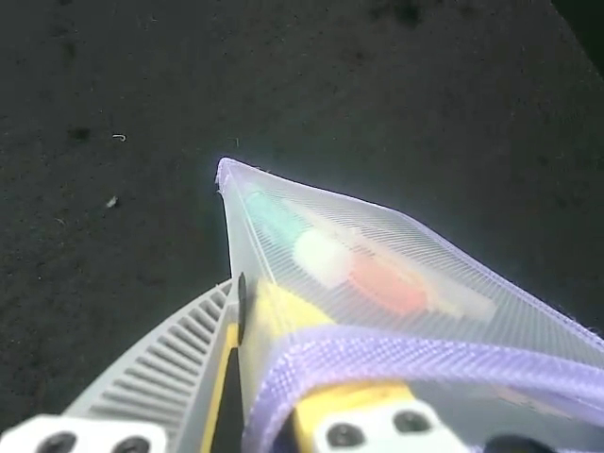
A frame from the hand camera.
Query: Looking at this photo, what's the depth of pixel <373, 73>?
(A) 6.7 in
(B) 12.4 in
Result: (B) 12.4 in
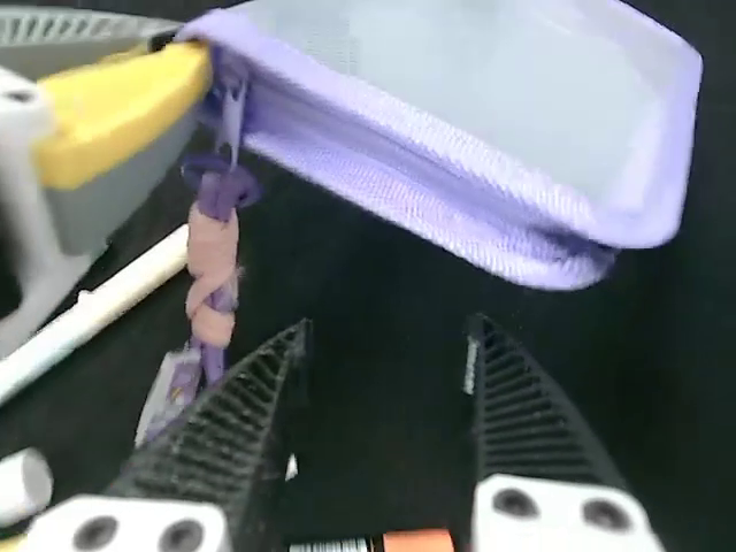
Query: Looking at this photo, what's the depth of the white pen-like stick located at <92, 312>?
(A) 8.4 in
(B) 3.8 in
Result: (A) 8.4 in
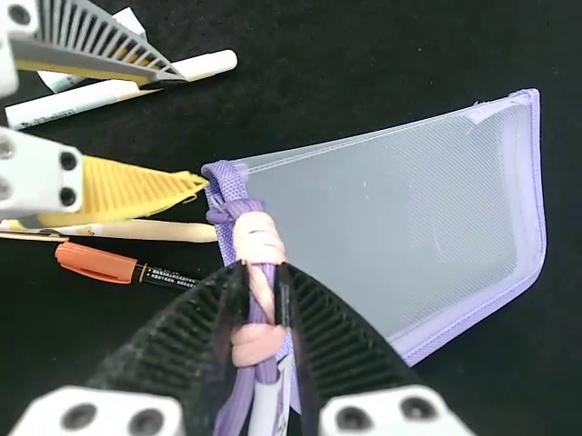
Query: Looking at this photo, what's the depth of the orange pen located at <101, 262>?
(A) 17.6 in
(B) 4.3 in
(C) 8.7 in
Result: (C) 8.7 in
